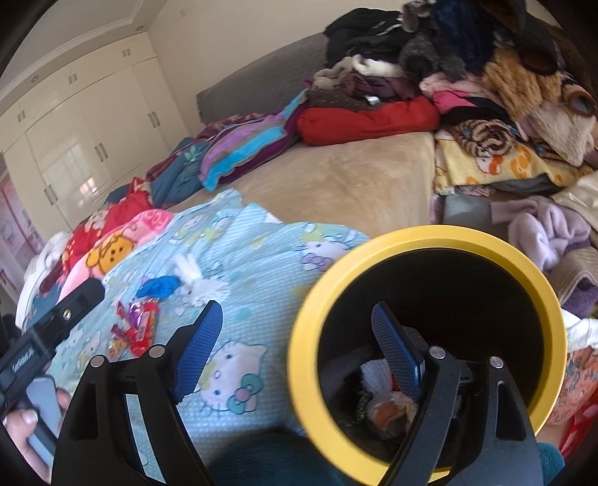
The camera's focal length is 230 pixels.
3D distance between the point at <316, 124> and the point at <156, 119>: 266.9 centimetres.
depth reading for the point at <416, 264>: 24.9 centimetres.
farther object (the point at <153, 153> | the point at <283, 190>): The point at <153, 153>.
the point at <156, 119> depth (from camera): 219.4 centimetres.
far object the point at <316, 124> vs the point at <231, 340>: The point at <316, 124>.
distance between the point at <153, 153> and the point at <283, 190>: 272.0 centimetres.
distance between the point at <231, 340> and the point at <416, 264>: 23.5 centimetres.
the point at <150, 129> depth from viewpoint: 217.5 centimetres.
